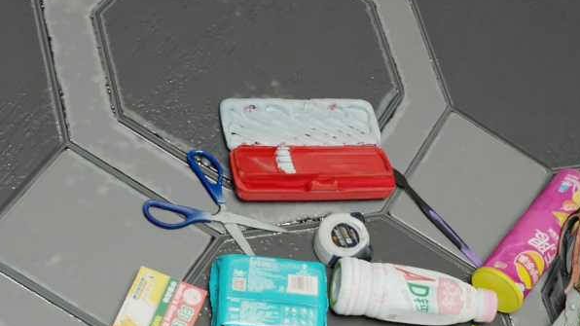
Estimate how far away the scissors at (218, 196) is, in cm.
105.1
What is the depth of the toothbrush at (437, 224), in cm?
114.3
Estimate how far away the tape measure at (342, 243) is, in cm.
107.5
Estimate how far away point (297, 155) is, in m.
1.09
